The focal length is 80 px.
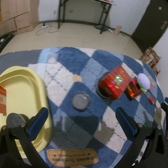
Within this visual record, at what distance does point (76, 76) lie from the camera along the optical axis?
23.4 cm

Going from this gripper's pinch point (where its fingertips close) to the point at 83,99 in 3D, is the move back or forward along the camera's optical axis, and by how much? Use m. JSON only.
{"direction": "forward", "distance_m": 0.056}

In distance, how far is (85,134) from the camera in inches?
7.01

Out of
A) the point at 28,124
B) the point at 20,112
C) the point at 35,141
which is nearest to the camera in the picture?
the point at 28,124

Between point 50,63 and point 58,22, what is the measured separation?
55.49 inches

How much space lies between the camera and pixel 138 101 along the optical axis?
0.767 feet

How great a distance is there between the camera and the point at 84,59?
0.865ft

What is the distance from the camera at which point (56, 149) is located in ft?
0.477

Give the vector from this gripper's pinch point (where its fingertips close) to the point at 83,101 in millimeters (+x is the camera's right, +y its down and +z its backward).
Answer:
(5, 2, -55)

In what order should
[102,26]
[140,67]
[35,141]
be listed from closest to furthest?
[35,141]
[140,67]
[102,26]

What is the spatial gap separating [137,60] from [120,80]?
0.835 feet

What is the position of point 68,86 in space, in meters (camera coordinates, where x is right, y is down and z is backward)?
(-0.043, 0.008, -0.219)

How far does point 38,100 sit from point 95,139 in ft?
0.598

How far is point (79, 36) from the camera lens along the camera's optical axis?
3.728ft

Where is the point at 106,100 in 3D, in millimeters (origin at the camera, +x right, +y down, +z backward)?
(67, 49, -222)

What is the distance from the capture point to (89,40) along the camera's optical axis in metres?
1.137

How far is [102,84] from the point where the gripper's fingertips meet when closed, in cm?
7.1

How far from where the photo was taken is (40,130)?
0.071m

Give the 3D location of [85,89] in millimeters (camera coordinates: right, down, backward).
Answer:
(5, 14, -224)

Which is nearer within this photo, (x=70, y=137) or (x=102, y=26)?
(x=70, y=137)

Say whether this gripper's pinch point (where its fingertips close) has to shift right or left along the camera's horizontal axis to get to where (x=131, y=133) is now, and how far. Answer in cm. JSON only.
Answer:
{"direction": "right", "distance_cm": 5.4}

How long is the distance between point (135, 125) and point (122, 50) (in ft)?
4.900

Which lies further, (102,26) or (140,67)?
(102,26)

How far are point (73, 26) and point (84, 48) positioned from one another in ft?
4.811

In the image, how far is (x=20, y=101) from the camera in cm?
17.3

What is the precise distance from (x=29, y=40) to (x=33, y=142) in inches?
55.24

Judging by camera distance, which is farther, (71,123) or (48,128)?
(71,123)
